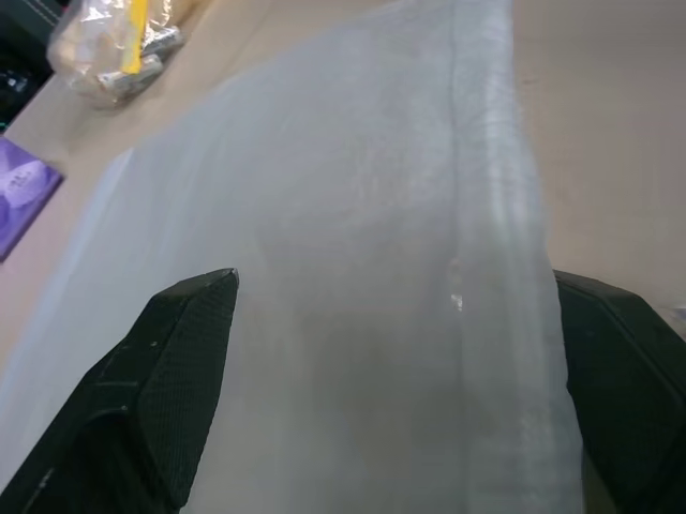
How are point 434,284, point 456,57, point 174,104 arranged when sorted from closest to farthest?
1. point 434,284
2. point 456,57
3. point 174,104

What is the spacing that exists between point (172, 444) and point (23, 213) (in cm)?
30.9

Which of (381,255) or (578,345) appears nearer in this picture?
(578,345)

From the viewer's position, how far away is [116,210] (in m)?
0.23

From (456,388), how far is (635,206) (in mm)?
58

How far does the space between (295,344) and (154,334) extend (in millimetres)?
39

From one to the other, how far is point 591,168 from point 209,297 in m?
0.09

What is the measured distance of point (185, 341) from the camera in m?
0.07

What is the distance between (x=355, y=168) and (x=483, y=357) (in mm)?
64

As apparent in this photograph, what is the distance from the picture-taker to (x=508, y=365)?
7.2 centimetres

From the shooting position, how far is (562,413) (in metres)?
0.07

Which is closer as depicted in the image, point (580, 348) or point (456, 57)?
point (580, 348)

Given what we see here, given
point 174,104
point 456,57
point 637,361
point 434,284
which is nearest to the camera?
point 637,361

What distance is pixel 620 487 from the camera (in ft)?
0.21

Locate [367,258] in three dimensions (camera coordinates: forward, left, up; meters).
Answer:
(0.100, -0.006, 0.000)

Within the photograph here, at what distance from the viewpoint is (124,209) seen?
0.729 feet

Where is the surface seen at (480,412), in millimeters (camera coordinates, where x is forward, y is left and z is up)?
(70, -23, -26)

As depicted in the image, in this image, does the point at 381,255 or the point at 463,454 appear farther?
the point at 381,255

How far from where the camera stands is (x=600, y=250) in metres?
0.09

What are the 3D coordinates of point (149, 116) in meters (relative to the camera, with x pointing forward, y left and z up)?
(0.292, 0.134, 0.099)

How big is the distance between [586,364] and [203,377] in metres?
0.07

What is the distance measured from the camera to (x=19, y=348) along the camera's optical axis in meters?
0.22

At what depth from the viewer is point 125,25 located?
294mm
